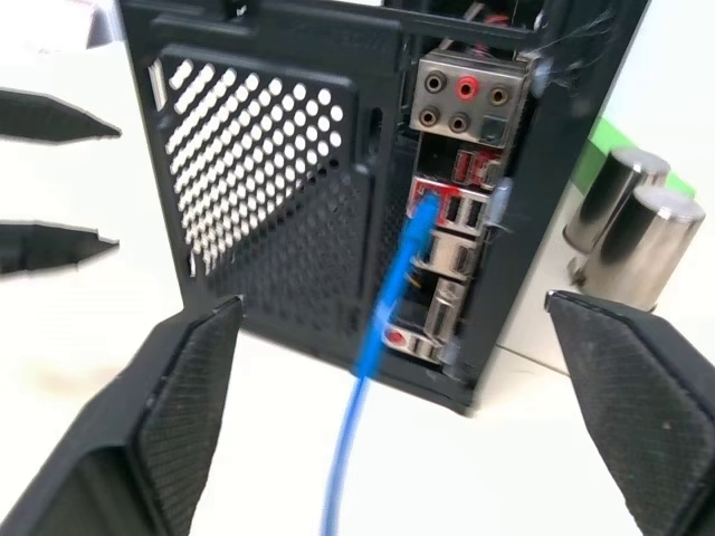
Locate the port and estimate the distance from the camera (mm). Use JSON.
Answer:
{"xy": [439, 194], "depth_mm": 182}

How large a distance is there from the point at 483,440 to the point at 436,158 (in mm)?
149

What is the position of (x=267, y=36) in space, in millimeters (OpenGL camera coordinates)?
(-32, 88, -165)

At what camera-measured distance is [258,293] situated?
254 millimetres

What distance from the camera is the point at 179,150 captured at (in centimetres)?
21.2

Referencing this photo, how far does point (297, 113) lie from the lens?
0.587 feet

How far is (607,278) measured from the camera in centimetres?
31.9

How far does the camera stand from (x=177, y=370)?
67 millimetres

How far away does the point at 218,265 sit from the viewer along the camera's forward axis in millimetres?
251

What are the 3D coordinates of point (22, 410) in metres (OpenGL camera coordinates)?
(-0.162, -0.070, -0.215)

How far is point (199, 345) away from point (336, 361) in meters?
0.189

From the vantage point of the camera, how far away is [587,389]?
0.088 meters

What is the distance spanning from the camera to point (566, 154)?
158 millimetres

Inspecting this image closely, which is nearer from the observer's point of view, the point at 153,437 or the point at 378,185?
the point at 153,437

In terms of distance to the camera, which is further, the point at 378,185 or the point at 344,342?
the point at 344,342

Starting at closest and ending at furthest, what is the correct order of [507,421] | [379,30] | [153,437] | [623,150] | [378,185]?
[153,437] < [379,30] < [378,185] < [507,421] < [623,150]

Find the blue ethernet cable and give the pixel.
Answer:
[385, 314]

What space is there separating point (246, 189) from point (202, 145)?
0.091 ft

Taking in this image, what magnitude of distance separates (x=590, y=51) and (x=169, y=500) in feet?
0.532
